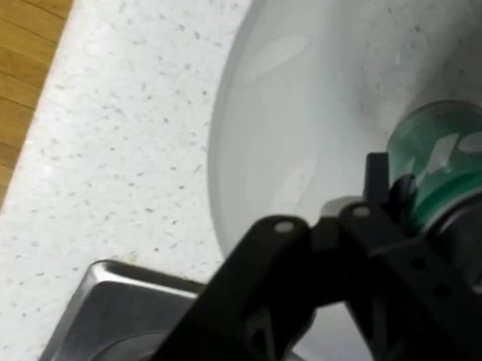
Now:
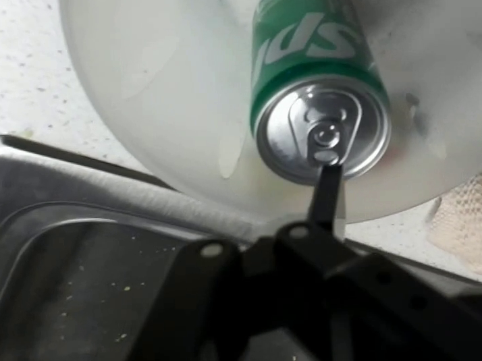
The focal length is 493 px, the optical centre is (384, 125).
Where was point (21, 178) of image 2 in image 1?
[120, 307]
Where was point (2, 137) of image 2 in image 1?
[104, 263]
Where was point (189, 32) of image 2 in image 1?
[321, 143]
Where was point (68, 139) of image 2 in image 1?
[174, 263]
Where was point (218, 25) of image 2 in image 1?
[355, 134]
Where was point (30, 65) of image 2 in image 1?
[140, 184]
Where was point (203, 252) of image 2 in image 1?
on the gripper
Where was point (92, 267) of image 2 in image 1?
out of view
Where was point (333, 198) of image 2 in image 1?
on the gripper
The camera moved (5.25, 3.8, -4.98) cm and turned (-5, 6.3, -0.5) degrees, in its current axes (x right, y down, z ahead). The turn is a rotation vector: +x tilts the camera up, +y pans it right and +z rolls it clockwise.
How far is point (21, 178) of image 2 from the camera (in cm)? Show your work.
Match in image 1: (120, 307)
Lens distortion: small
Without the rotation = (120, 307) rotated by (5, -6.3, 0.5) degrees = (53, 267)
Shift in y = 267 - 178 = 89 px
Pixels from centre = 267 - 125 = 142 px
Depth = (focal length * move down - pixels from centre * move ahead) / shift = (493 * 3.8 - 142 * (-4.98)) / 89 = (1873.4 - (-707.16)) / 89 = 2580.56 / 89 = 29.0 cm
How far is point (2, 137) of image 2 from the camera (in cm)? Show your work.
Match in image 1: (104, 263)
Lens distortion: small
Without the rotation = (104, 263) rotated by (5, -6.3, 0.5) degrees = (33, 223)
Shift in y = 223 - 137 = 86 px
Pixels from centre = 223 - 125 = 98 px
Depth = (focal length * move down - pixels from centre * move ahead) / shift = (493 * 3.8 - 98 * (-4.98)) / 86 = (1873.4 - (-488.04)) / 86 = 2361.44 / 86 = 27.5 cm
